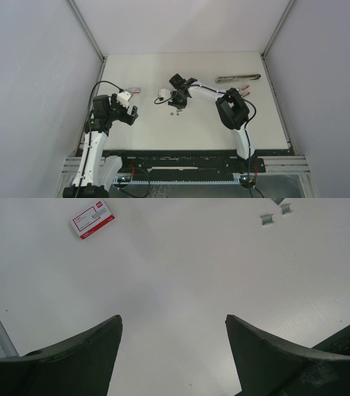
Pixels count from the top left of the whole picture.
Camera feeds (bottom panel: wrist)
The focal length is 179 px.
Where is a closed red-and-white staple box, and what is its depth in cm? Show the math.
Pixel: (92, 219)
Opposite edges: (75, 230), (108, 207)
Span in pixels = sqrt((108 - 75)^2 + (230 - 207)^2) = 40 px
Physical span: about 6.9 cm
Depth = focal length * physical span / span in pixels = 179 * 6.9 / 40 = 30.9 cm
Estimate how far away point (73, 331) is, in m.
0.31
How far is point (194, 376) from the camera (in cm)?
28.6
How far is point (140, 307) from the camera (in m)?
0.30
